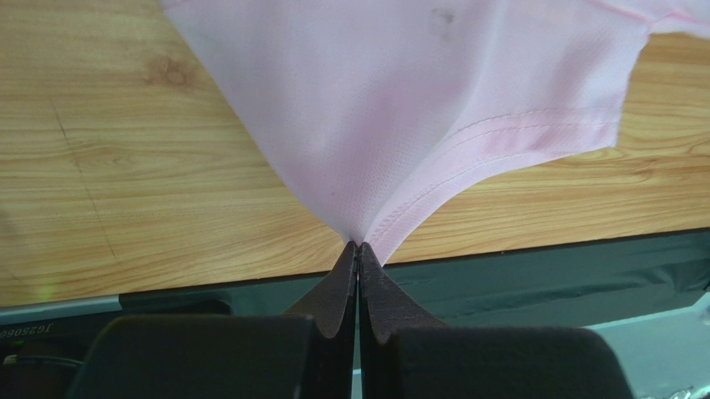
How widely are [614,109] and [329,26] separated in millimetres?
147

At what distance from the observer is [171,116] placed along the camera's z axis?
0.133m

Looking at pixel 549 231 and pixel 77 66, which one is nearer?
pixel 77 66

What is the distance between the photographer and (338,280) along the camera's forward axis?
10.1 centimetres

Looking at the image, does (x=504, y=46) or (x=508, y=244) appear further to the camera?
(x=508, y=244)

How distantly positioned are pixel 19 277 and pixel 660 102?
1.063 ft

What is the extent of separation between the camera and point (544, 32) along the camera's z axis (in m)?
0.144

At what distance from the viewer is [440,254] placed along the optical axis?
224mm

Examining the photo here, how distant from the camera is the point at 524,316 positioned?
0.296 metres

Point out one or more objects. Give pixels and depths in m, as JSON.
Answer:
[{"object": "sleeve", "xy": [434, 124], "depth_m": 0.156}]

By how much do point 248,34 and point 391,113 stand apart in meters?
0.061

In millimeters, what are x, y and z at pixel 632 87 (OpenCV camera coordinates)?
(132, -56, 172)

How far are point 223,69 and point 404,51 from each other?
0.066 meters

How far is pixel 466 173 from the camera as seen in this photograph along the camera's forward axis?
18.1cm

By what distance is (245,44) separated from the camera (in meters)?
0.122

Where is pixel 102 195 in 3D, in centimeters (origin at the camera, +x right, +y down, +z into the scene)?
(-10.6, -0.3, 14.7)

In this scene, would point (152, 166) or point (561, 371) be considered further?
point (152, 166)

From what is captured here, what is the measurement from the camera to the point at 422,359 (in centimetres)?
3.1
